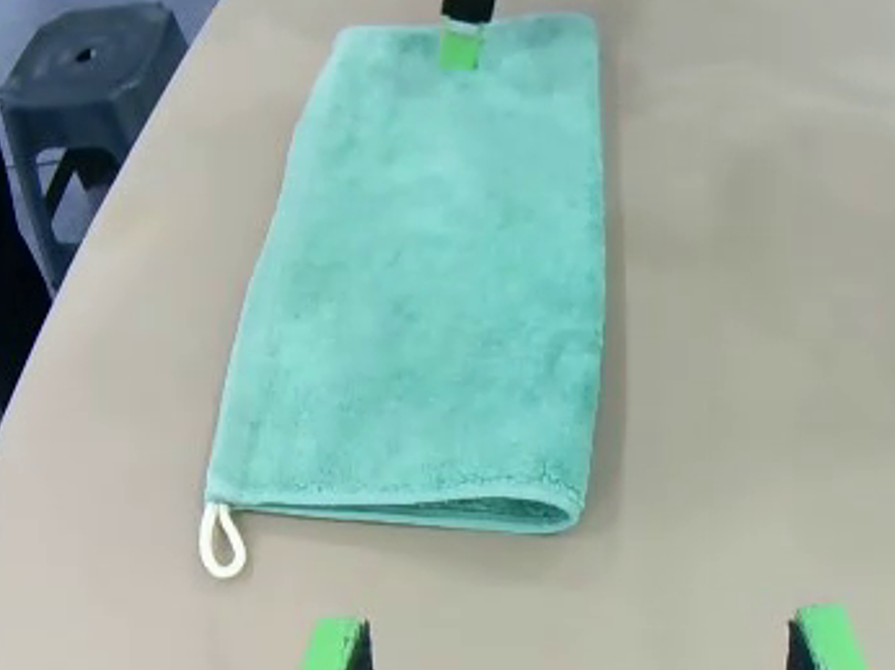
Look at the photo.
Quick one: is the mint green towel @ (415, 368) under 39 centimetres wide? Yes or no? Yes.
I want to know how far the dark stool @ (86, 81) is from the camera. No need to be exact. Roughly 124 centimetres from the viewpoint.
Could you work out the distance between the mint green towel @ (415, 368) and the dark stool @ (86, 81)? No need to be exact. I get 115 centimetres.
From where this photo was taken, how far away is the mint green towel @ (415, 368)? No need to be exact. 43 centimetres from the camera.
